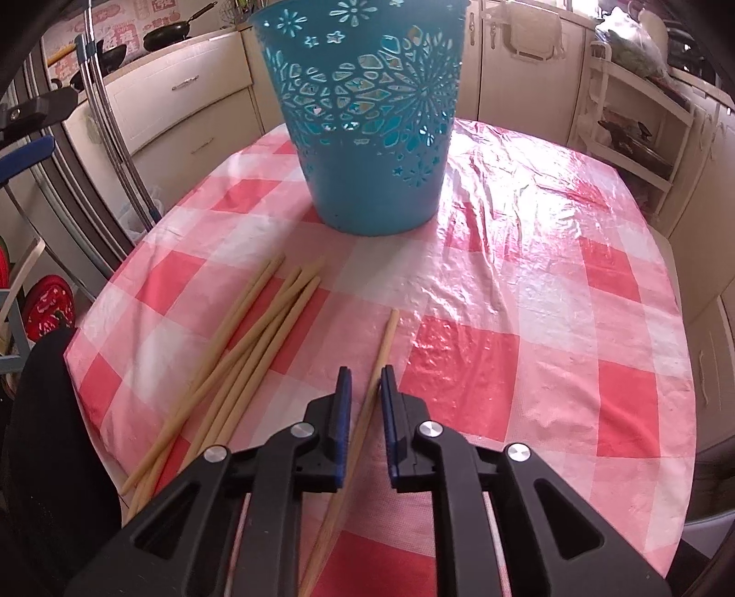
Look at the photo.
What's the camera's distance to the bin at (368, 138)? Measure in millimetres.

126mm

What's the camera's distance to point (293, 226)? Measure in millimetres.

205mm

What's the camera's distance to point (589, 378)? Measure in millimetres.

114mm

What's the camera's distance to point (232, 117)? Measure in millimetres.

1051mm

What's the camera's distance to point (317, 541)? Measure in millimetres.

86mm

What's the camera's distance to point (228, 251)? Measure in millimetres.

196mm

